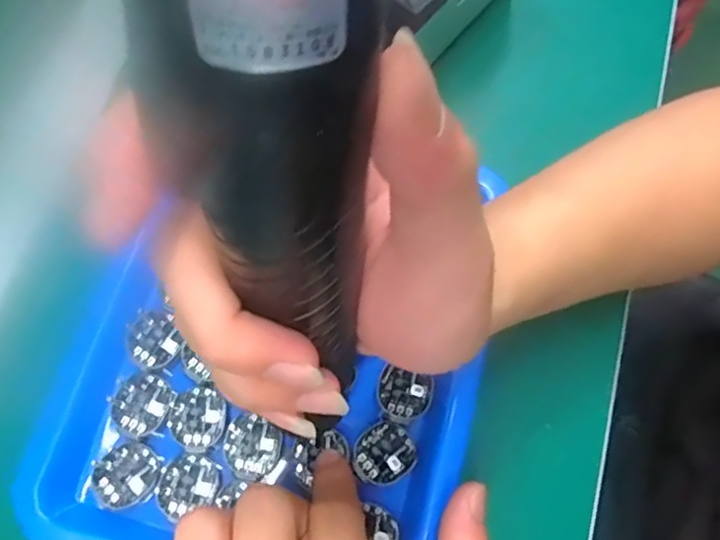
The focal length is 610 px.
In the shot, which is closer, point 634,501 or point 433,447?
point 433,447

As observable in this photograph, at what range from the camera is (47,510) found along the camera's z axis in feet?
0.800

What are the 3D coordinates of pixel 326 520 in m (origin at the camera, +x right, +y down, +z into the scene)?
(-0.012, 0.088, 0.214)

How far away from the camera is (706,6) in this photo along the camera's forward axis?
1.313 meters

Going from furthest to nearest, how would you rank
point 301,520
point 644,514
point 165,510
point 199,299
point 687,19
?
point 687,19 > point 644,514 > point 165,510 > point 301,520 > point 199,299

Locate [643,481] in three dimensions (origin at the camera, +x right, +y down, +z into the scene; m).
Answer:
(0.195, 0.146, 0.434)

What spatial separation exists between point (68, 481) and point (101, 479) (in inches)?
0.58

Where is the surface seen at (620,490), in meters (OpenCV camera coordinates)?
(0.180, 0.153, 0.437)

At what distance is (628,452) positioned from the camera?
0.442 m

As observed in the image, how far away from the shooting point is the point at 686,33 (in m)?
1.339

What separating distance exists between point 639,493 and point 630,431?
0.136ft

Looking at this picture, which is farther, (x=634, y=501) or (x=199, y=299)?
(x=634, y=501)

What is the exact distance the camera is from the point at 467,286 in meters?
0.148

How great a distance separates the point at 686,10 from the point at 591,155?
127.7cm

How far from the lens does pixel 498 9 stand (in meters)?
0.388

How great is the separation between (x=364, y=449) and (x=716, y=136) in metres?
0.210

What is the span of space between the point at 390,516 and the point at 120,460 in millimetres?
120

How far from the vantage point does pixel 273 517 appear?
0.199 meters

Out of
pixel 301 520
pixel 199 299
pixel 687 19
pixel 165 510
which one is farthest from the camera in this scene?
pixel 687 19

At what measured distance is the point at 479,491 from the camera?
23.2cm

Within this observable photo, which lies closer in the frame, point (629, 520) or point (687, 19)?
point (629, 520)

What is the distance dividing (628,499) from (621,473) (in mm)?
17

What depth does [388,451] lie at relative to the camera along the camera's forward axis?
274 mm
